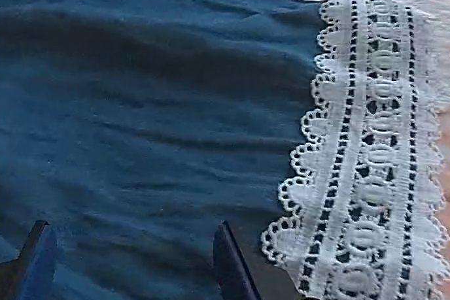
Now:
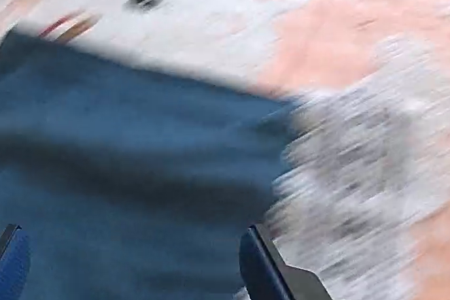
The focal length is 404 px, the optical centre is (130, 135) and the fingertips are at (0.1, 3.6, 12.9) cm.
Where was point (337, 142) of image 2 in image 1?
[361, 33]
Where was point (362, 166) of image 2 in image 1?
[385, 55]
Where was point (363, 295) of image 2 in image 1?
[393, 164]
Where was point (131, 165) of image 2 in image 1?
[160, 45]
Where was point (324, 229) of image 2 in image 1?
[355, 105]
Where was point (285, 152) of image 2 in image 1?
[315, 39]
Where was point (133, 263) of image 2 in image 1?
[170, 133]
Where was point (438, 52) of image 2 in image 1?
out of view
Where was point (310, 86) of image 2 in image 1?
out of view
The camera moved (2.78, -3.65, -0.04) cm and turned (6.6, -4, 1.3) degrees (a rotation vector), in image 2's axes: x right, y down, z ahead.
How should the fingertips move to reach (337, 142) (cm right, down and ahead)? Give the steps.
In image 1: (361, 33)
Lens distortion: too large to triangulate
Estimated depth ≈ 17.0 cm
Right of the camera ≈ 9.7 cm
Down from the camera ≈ 0.3 cm
Offset = (right, down, depth) - fingertips = (9.7, 0.3, 17.0) - (0.1, 3.6, 12.9) = (9.6, -3.3, 4.1) cm
Would closing now pinch that exact spot? no
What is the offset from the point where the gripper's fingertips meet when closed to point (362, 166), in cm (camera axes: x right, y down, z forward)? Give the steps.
In image 1: (385, 55)
Lens distortion: too large to triangulate
Estimated depth ≈ 16.0 cm
Right of the camera ≈ 10.4 cm
Down from the camera ≈ 1.4 cm
Offset = (right, down, depth) - fingertips = (10.4, 1.4, 16.0) - (0.1, 3.6, 12.9) = (10.3, -2.2, 3.1) cm
Would closing now pinch that exact spot? no
